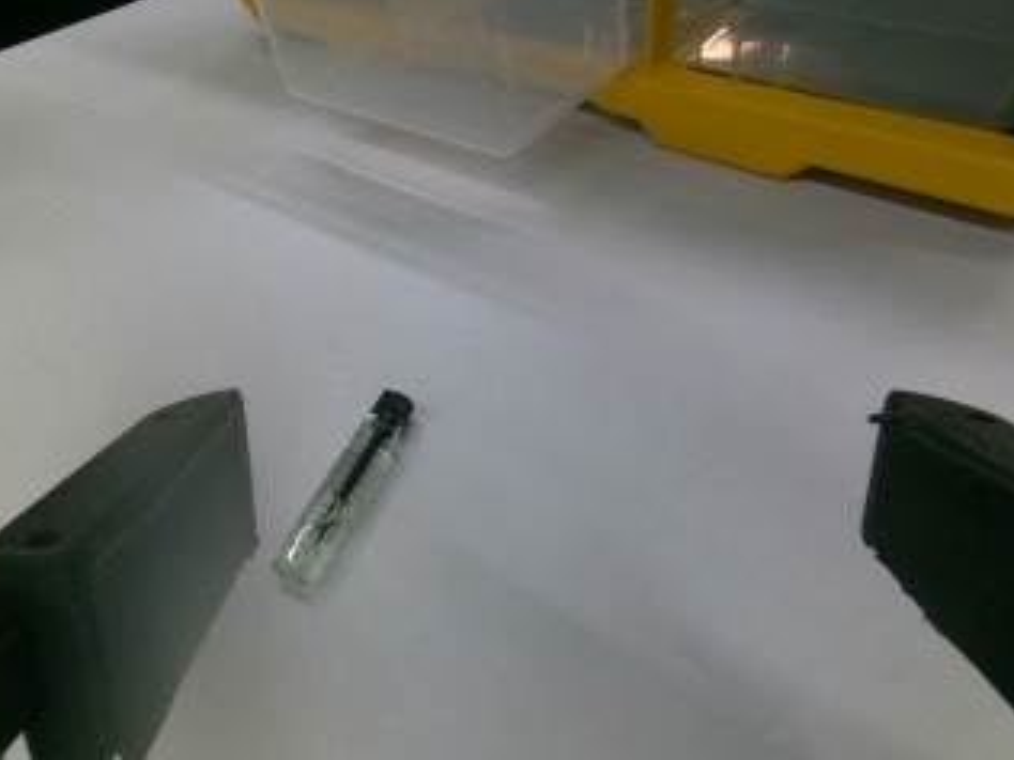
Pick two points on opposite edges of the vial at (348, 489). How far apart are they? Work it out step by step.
Actual span ≈ 5.2 cm
Edge pixels: (289, 578), (408, 399)
Span in pixels = √((408 - 289)² + (578 - 399)²) = 215 px
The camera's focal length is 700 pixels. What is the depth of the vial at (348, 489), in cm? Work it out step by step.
Distance from the camera = focal length × actual span / span in pixels = 700 × 5.2 / 215 = 16.9 cm
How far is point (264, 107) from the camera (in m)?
0.325
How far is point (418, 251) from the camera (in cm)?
23.2
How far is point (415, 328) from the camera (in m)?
0.205
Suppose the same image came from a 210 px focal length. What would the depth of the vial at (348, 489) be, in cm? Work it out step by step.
Distance from the camera = focal length × actual span / span in pixels = 210 × 5.2 / 215 = 5.1 cm
